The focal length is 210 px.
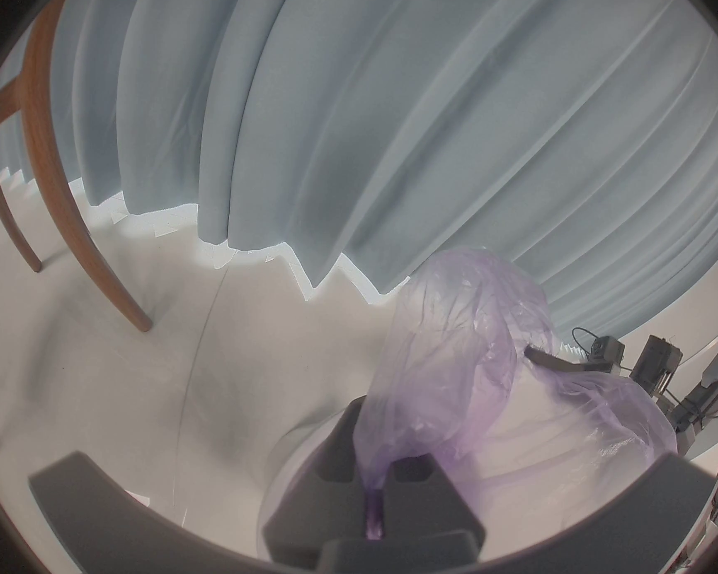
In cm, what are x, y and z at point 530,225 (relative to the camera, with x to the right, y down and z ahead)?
(38.1, -13.9, 38.6)

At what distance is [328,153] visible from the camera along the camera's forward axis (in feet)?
1.061

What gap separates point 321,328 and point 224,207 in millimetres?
303

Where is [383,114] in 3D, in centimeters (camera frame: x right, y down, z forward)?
(3.0, -22.8, 23.3)

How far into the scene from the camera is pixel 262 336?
1.254 feet

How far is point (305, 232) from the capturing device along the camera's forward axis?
17.01 inches

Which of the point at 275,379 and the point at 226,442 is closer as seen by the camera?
the point at 226,442

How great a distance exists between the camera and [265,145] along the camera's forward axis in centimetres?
26.4

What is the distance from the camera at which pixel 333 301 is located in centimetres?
50.4

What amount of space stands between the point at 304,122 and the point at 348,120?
69mm

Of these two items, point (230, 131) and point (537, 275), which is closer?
point (230, 131)

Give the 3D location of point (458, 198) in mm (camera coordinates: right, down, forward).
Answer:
(177, -159, 344)

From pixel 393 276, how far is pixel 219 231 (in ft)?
1.278

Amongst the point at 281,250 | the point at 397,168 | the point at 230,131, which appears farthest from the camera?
the point at 281,250

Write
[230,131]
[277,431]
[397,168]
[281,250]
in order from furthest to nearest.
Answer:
[281,250] → [397,168] → [277,431] → [230,131]

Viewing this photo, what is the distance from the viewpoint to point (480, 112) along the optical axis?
0.254 m

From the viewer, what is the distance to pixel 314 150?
0.324 m

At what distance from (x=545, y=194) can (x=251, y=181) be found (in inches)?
22.42

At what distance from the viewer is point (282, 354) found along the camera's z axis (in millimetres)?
383

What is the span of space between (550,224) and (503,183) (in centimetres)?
18.3

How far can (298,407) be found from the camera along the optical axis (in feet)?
1.125

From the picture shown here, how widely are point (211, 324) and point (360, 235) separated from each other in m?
0.371

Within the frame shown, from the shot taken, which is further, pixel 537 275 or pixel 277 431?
pixel 537 275
